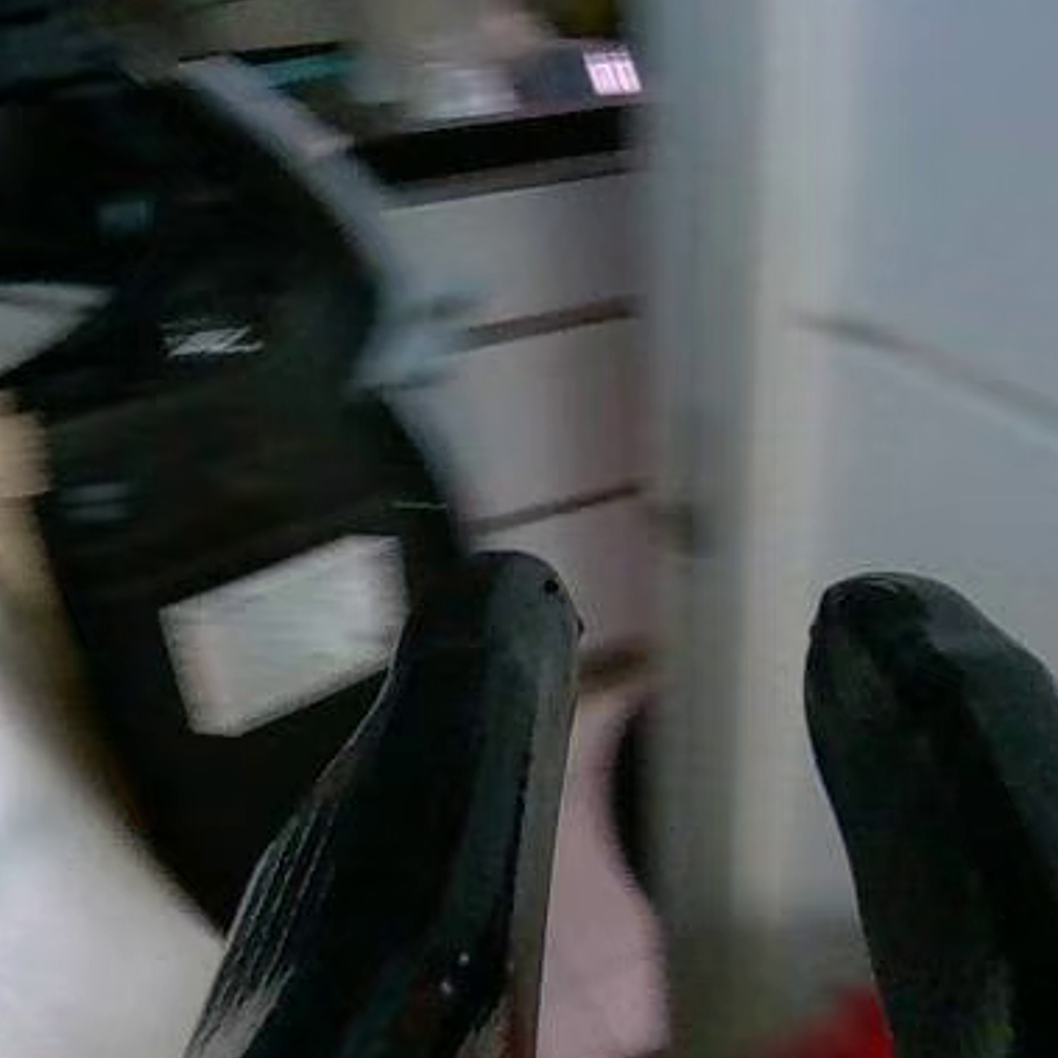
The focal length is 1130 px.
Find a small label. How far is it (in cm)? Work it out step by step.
Location: (272, 640)
Edges: (179, 680), (403, 592)
Size in the image = √((403 − 179)² + (680 − 592)²) = 241 px
True size ≈ 7.8 cm
Distance = focal length × true size ÷ size in the image = 1130 × 7.8 ÷ 241 = 36.6 cm
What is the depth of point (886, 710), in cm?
8.2
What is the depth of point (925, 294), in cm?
26.5
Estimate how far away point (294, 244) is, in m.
0.392
